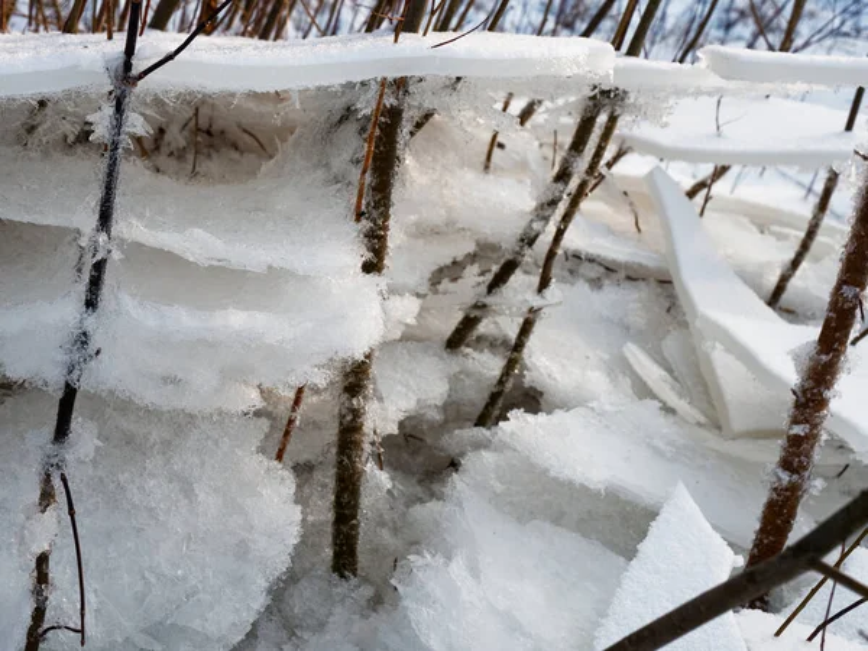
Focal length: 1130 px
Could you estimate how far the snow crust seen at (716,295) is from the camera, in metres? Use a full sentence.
The z-distance from the camera to the snow crust seen at (716,295) is 1.440 m.
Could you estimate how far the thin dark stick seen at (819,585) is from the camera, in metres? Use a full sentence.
The z-distance from the camera to the thin dark stick seen at (819,585) is 1.007 m.
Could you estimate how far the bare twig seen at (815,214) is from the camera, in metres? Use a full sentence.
The z-distance from the camera to the bare twig seen at (815,214) is 1.618 m.
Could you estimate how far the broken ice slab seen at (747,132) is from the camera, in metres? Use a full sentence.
The z-distance from the camera to the broken ice slab seen at (747,132) is 1.441 m.
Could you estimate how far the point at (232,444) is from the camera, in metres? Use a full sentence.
The z-distance from the camera to the point at (232,444) is 1.124 m.
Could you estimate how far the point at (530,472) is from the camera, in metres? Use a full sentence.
The z-distance from the camera to the point at (530,472) is 1.238 m.
